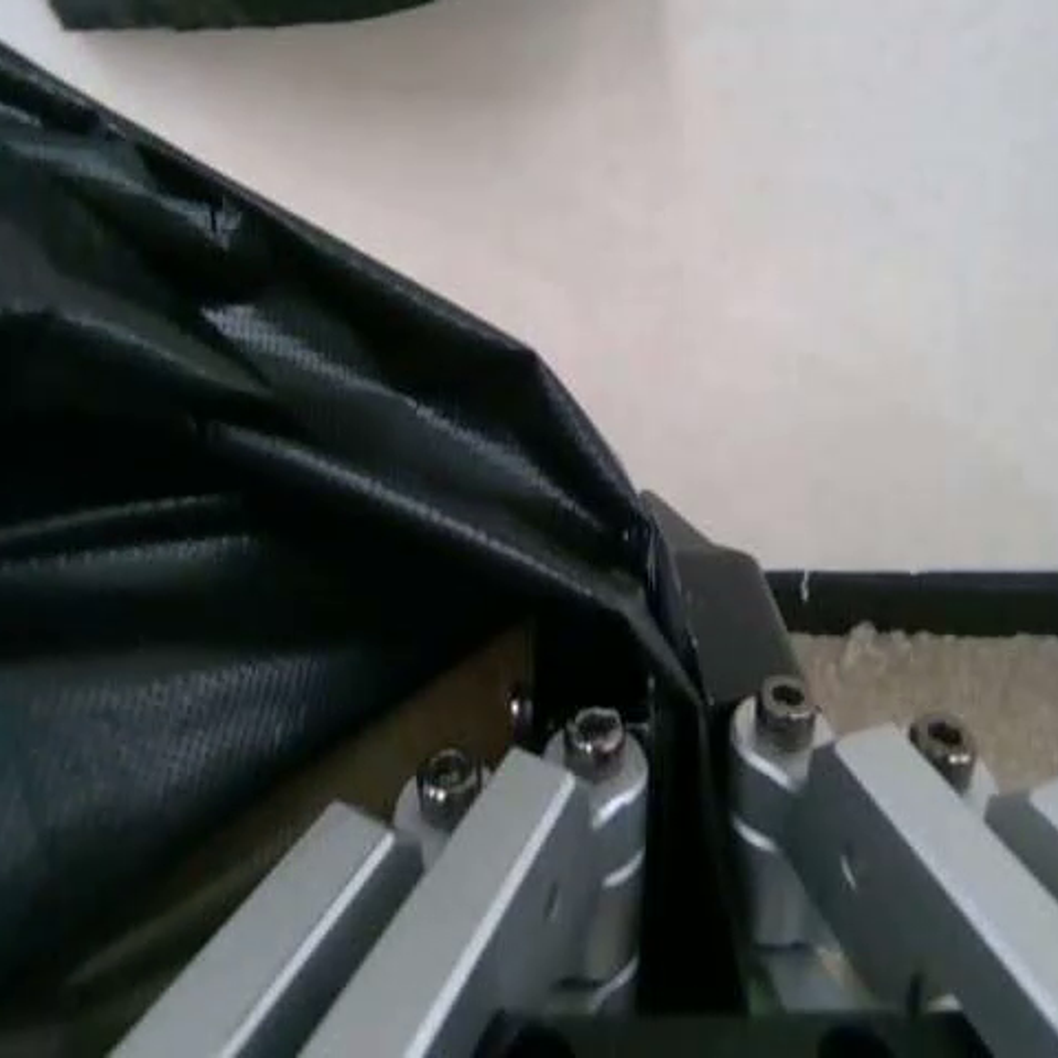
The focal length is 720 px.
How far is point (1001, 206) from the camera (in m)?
0.35
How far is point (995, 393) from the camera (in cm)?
42.0
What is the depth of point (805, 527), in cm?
51.4
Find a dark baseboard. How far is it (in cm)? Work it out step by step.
Location: (825, 605)
Edge pixels: (1014, 632), (1015, 573)
Size in pixels = sqrt((1015 - 1014)^2 + (632 - 573)^2) = 59 px
Actual size ≈ 4.3 cm
Depth = focal length * actual size / size in pixels = 720 * 4.3 / 59 = 52.5 cm
